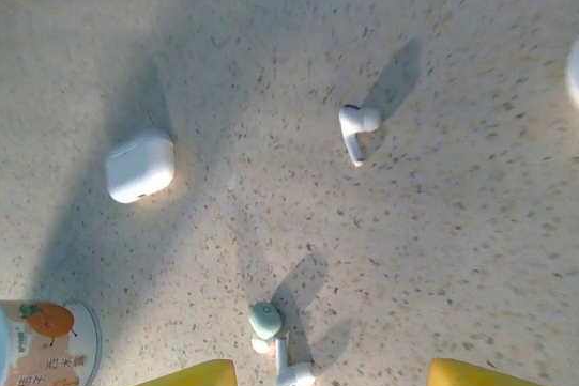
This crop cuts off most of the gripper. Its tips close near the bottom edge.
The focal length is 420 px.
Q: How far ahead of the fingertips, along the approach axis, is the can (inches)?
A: 5.3 in.
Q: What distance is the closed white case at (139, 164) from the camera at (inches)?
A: 11.3 in.
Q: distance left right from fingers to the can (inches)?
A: 7.5 in left.
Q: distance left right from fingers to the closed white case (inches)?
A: 5.1 in left.
